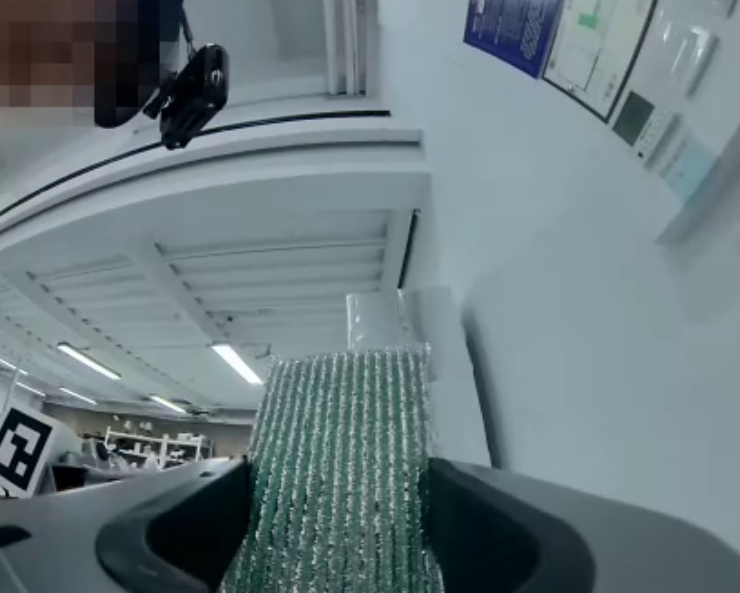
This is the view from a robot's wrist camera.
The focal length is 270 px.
please estimate depth for the scrubber seen at [340, 495]
Use cm. Digits only. Answer: 7.7
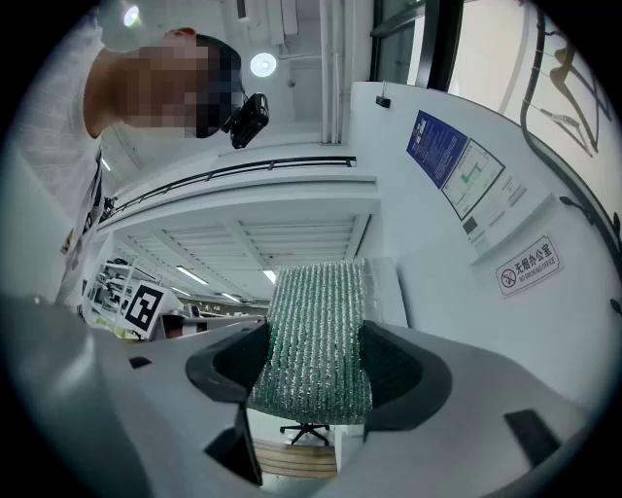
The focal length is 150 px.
please estimate depth for the scrubber seen at [316, 340]
Use cm. Digits only. Answer: 8.7
